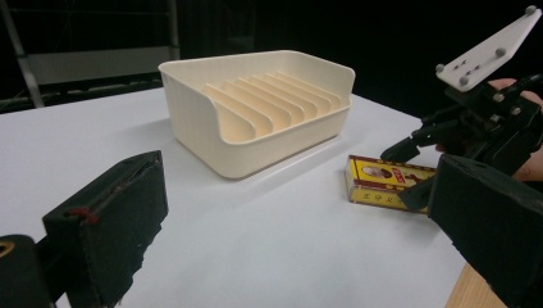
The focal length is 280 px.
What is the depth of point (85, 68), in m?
1.533
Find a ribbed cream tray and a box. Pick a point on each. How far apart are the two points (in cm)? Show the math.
Ribbed cream tray: pixel (236, 119), depth ~ 29.6 cm
Box: pixel (378, 177), depth ~ 29.1 cm
Gap in the image plane ~ 16.1 cm
Depth gap = 29.6 - 29.1 = 0.5 cm
Distance = sqrt(gap in the image plane**2 + depth gap**2) = sqrt(16.1**2 + 0.5**2) = 16.1 cm
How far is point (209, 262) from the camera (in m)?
0.212
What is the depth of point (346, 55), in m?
1.240
